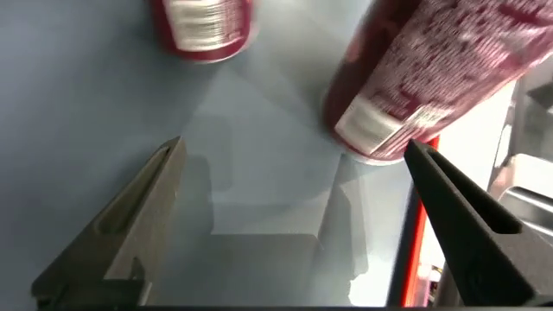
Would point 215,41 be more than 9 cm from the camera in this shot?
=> Yes
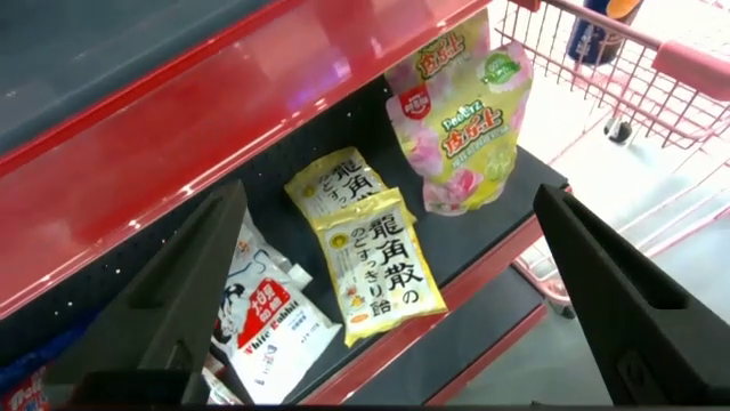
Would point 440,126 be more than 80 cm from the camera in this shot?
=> No
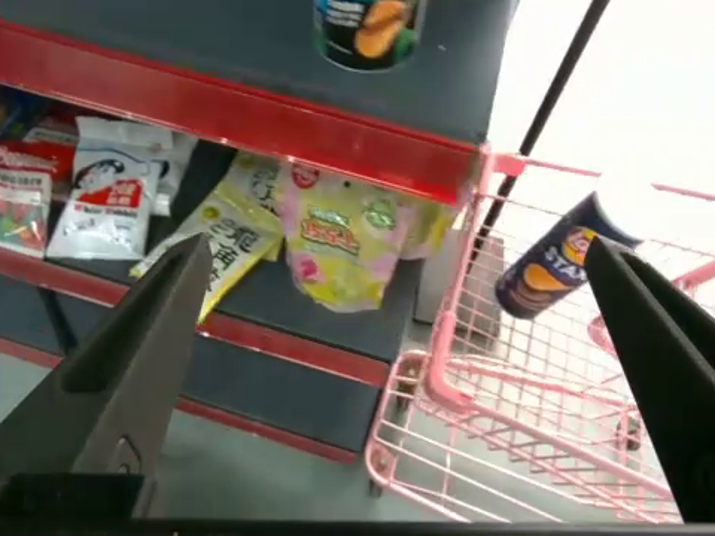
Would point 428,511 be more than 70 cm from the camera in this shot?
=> Yes
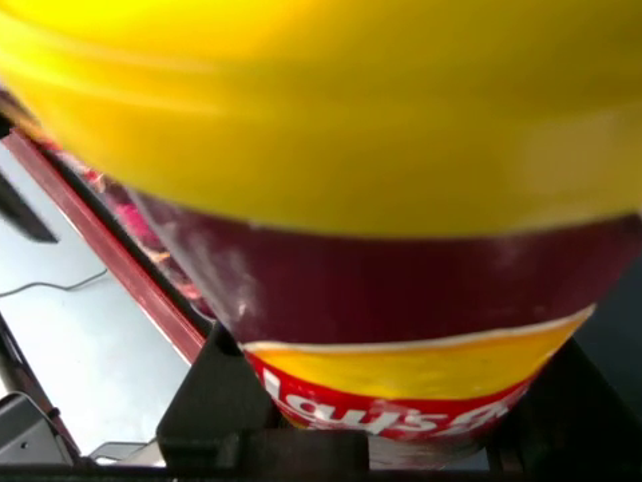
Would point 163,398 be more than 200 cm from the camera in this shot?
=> No
